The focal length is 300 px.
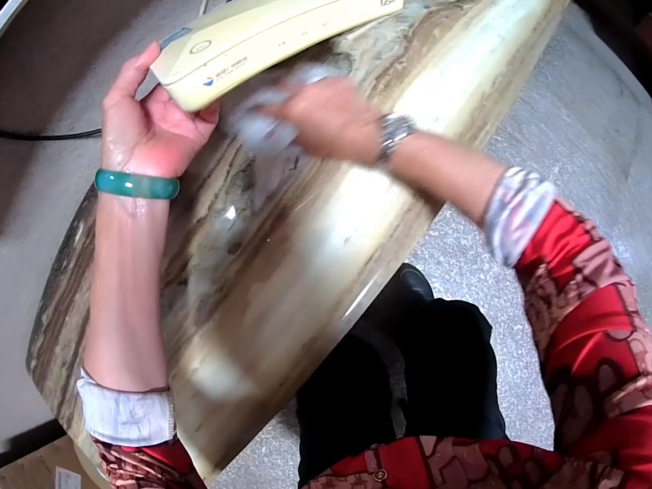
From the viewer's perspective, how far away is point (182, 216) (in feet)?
1.043

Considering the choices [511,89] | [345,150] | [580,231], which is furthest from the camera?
[511,89]

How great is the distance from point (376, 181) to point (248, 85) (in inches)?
6.83

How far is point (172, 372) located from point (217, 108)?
28.9cm

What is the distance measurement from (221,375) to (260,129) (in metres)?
0.270

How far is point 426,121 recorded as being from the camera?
1.020 ft

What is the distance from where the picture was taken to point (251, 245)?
314 mm

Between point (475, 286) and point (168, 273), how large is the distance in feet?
2.279

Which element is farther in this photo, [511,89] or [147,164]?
[511,89]

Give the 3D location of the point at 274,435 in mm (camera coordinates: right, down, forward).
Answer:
(-147, 524, 704)

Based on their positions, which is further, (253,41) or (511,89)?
(511,89)

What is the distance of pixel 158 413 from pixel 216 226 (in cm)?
20.2

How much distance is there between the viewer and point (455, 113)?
310 millimetres

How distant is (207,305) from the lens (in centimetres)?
31.2

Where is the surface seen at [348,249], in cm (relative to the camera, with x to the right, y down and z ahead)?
(2.2, 0.5, 30.6)

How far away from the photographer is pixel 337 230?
30.9 centimetres

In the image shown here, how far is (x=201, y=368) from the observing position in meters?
0.300

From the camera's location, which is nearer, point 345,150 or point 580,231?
point 580,231

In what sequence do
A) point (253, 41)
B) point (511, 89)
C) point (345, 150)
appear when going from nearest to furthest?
point (253, 41) → point (345, 150) → point (511, 89)

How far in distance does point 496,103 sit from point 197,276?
16.44 inches

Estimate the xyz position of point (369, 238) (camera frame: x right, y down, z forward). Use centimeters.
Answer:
(4.4, -0.6, 30.5)

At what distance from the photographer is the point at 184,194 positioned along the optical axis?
32.0cm

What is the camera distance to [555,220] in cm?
17.6
